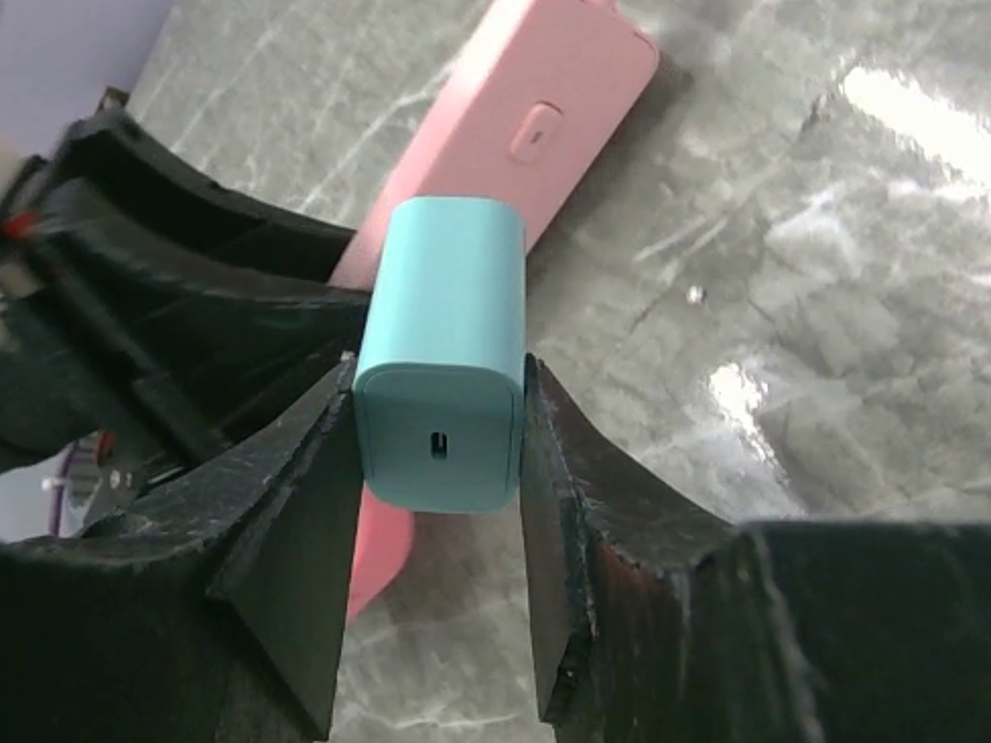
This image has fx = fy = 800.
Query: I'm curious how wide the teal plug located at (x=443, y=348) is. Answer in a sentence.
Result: Side to side, the width of the teal plug located at (x=443, y=348) is about 2.6 cm.
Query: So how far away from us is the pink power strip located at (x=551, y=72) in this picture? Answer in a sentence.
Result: The pink power strip located at (x=551, y=72) lies at roughly 22.1 cm from the camera.
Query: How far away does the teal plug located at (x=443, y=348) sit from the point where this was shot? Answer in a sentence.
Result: The distance from the camera to the teal plug located at (x=443, y=348) is 12.3 cm.
